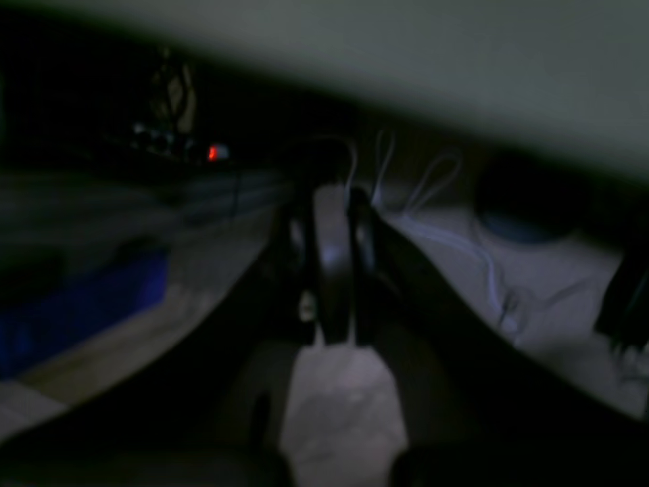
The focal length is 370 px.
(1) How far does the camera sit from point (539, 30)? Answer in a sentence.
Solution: The distance between the lens and point (539, 30) is 9.3 centimetres.
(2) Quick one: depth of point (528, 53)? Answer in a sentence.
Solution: In this image, the depth of point (528, 53) is roughly 9.5 centimetres.
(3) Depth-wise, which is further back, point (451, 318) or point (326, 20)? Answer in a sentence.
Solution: Depth comparison of point (451, 318) and point (326, 20): the farther is point (326, 20).
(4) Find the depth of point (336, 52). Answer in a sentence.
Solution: The estimated depth of point (336, 52) from the camera is 10.7 centimetres.
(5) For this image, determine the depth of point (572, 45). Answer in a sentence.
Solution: Measured from the camera, point (572, 45) is 9.2 centimetres away.
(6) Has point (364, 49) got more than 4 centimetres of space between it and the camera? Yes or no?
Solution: yes
